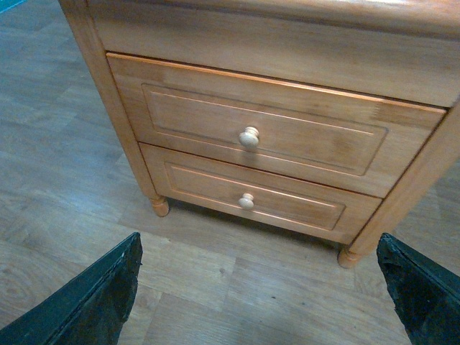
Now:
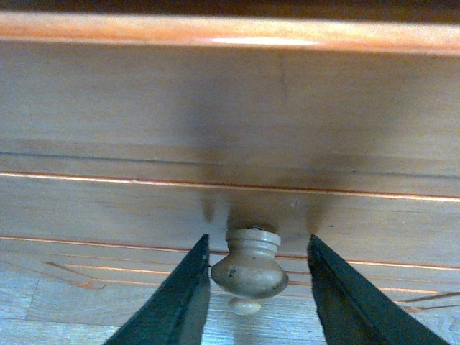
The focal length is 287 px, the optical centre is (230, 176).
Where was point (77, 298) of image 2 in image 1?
[147, 216]
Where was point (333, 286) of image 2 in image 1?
on the gripper
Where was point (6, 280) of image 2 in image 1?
[108, 198]
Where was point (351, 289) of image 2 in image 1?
on the gripper
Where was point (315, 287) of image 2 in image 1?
on the gripper
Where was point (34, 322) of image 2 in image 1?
[121, 223]
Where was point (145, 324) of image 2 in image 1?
on the gripper
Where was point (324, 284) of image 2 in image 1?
on the gripper
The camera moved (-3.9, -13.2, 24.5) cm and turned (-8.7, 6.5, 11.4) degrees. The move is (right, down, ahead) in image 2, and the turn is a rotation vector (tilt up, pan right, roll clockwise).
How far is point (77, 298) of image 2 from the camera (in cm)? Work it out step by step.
Same point in image 1: (147, 216)
Lens distortion: small
Without the rotation = (147, 216) rotated by (8.7, -6.5, -11.4) degrees = (118, 192)
Shift in y = 192 − 298 = -106 px
Pixels from centre = 192 − 176 = 16 px
Depth = (focal length × move down − pixels from centre × move ahead) / shift = (287 × (-13.2) − 16 × 24.5) / (-106) = (-3788.4 − 392) / (-106) = -4180.4 / (-106) = 39.4 cm
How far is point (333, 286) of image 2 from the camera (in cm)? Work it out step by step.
Same point in image 1: it moves with the camera, so can't triangulate
Estimated depth ≈ 7.6 cm
